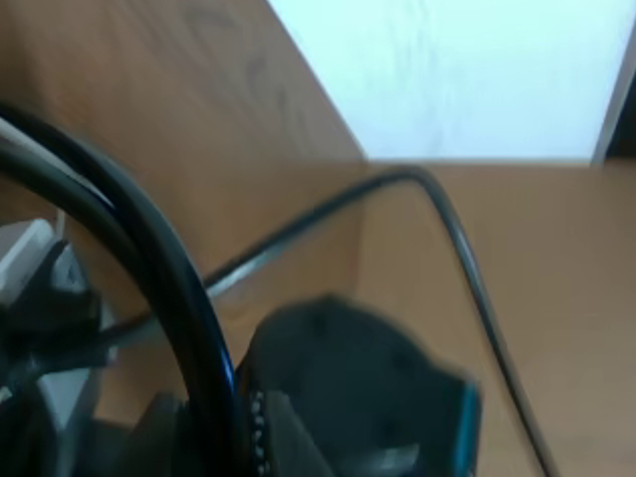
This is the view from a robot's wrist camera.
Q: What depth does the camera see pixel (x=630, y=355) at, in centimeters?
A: 101.8 centimeters
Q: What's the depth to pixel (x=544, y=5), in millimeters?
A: 698 millimeters
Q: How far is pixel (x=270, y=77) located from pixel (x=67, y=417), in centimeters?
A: 55.3 centimeters
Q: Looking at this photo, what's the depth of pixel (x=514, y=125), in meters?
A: 1.006 meters
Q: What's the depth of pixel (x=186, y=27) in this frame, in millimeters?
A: 522 millimeters
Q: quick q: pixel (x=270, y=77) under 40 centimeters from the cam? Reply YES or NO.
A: NO
